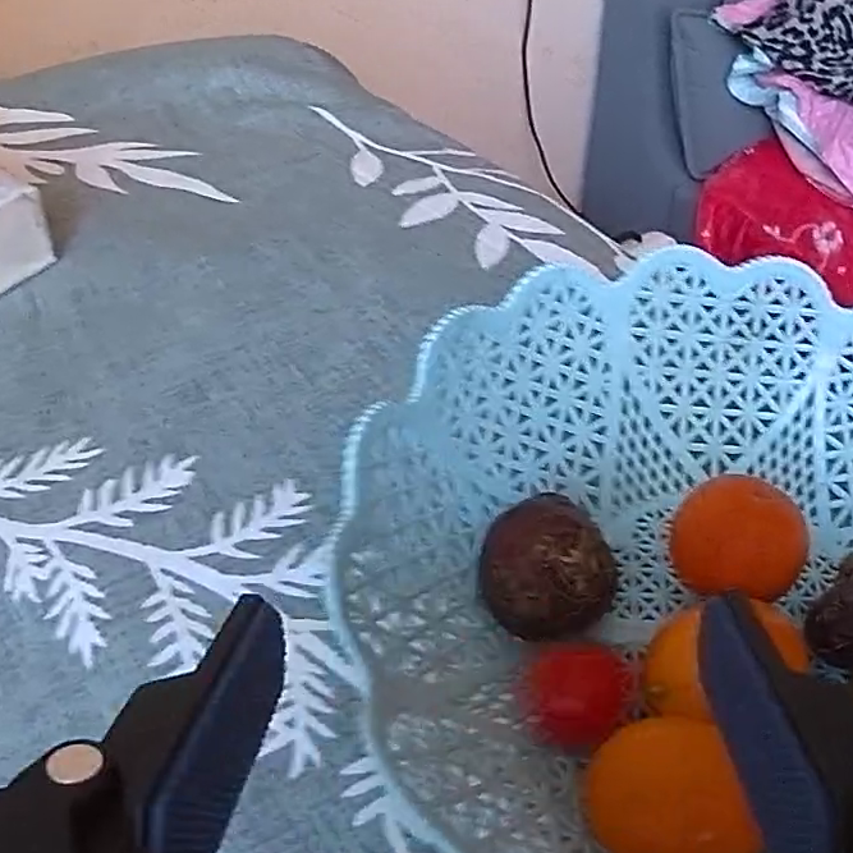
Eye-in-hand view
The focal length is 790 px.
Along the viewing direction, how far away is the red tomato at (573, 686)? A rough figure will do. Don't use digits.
Seven inches.
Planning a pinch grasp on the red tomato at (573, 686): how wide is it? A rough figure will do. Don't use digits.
One inch.
